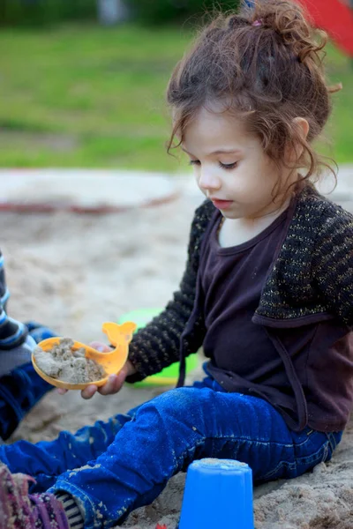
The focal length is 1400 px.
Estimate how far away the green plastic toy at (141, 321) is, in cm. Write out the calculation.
Opposite edges: (119, 319), (196, 368)
True span ≈ 16.7 cm
Apparent span = √((196 - 119)² + (368 - 319)²) = 91 px
Distance = focal length × true span / apparent span = 1400 × 16.7 / 91 = 256.9 cm
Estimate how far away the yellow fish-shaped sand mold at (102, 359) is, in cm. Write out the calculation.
Opposite edges: (30, 358), (135, 329)
True span ≈ 17.1 cm
Apparent span = √((135 - 30)² + (358 - 329)²) = 109 px
Distance = focal length × true span / apparent span = 1400 × 17.1 / 109 = 219.6 cm
